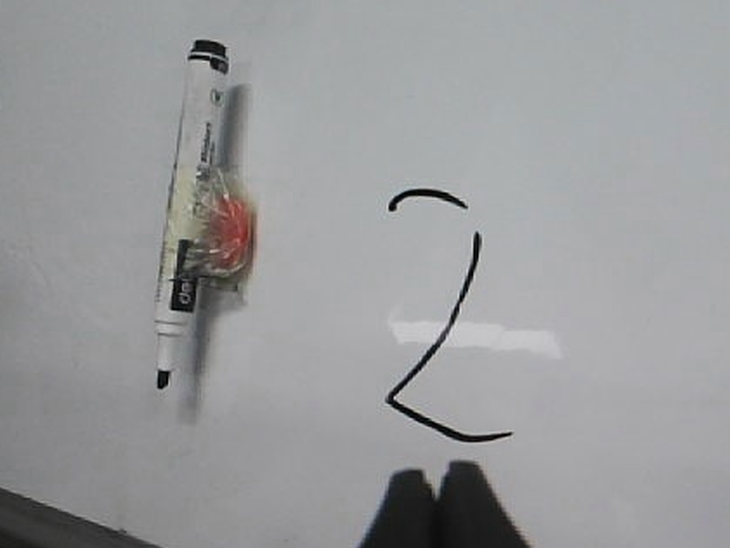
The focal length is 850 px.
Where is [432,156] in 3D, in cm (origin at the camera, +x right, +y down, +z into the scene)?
(2.4, -4.1, 29.9)

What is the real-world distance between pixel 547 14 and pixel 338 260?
0.11 metres

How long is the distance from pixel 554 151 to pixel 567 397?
0.08 metres

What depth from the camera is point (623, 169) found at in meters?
0.25

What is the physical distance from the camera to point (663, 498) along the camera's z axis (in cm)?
23.4

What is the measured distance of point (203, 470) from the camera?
35.4 centimetres

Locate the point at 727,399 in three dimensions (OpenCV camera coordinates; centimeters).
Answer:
(10.0, 3.5, 22.7)

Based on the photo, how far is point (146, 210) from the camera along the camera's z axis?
0.40 meters

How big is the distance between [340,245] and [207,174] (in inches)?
2.68

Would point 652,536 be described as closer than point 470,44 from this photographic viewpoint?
Yes

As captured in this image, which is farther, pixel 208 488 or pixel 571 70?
pixel 208 488

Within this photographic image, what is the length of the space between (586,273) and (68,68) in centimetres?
31.8

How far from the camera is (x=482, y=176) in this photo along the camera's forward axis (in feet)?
0.93

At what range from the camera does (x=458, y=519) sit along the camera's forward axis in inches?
3.72

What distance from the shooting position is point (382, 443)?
0.30 meters

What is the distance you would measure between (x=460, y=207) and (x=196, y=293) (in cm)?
12.3

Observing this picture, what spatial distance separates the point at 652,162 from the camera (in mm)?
248

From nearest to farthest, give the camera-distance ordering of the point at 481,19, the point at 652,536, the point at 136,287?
1. the point at 652,536
2. the point at 481,19
3. the point at 136,287

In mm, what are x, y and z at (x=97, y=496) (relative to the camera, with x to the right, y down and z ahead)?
(-122, 102, 401)

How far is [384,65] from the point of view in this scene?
319 mm

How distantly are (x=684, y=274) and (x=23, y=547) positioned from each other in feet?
1.14

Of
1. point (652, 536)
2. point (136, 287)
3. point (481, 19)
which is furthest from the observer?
point (136, 287)
